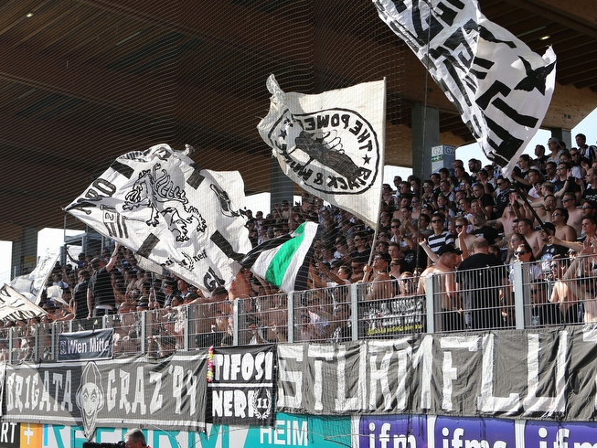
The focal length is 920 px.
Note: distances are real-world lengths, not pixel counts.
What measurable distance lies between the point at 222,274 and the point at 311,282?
171 centimetres

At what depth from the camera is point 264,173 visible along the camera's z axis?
1991cm

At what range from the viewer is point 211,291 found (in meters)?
13.3

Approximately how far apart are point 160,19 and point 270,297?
8341 mm

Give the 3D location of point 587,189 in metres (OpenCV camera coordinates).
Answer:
(3.77, -0.45, 12.31)

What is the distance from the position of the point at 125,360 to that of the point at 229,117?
6.17 meters

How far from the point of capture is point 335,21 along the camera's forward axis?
15.3 metres

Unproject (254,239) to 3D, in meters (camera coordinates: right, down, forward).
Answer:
(-0.80, 0.27, 16.72)

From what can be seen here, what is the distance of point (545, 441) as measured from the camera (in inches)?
320

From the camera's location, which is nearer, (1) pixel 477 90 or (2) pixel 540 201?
(1) pixel 477 90

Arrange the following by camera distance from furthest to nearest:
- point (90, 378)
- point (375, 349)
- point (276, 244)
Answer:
point (90, 378), point (276, 244), point (375, 349)

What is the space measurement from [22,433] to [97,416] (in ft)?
8.79

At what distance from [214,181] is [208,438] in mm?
3786

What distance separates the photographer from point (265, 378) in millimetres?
11233

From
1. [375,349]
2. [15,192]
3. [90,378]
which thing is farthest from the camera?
[15,192]

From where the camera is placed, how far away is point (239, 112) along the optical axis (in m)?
18.1

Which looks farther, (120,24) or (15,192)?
(15,192)

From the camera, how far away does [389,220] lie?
47.1 ft

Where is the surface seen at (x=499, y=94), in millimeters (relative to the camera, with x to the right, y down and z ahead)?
(1927, -1243, 8962)

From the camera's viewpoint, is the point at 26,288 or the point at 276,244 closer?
the point at 276,244

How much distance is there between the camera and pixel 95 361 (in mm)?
14181

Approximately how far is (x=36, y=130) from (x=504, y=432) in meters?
18.2

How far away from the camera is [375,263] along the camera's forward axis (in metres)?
11.1
